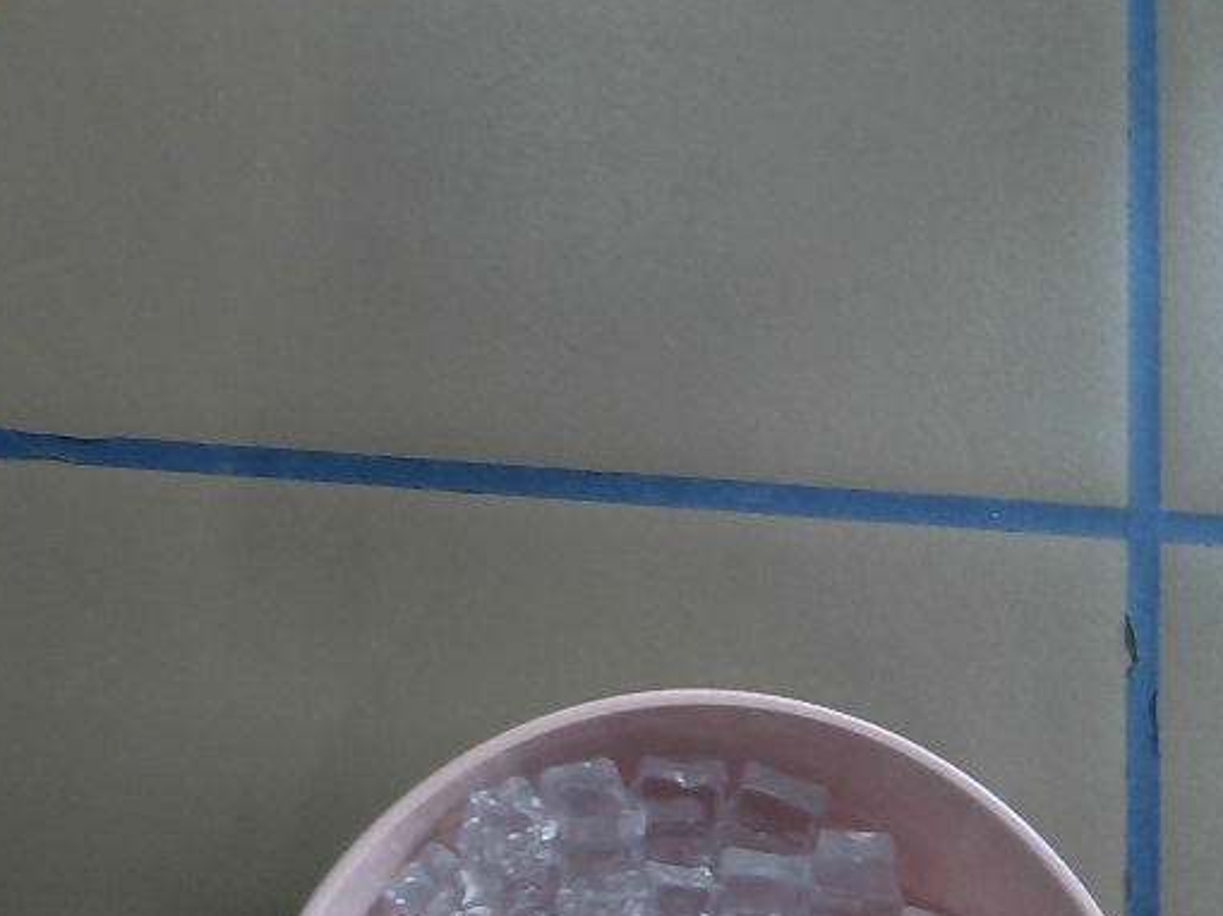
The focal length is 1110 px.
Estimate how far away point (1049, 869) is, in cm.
24.0
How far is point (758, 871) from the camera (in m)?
0.286
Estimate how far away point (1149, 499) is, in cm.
35.1
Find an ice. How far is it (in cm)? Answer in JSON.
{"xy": [775, 811], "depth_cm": 29.3}
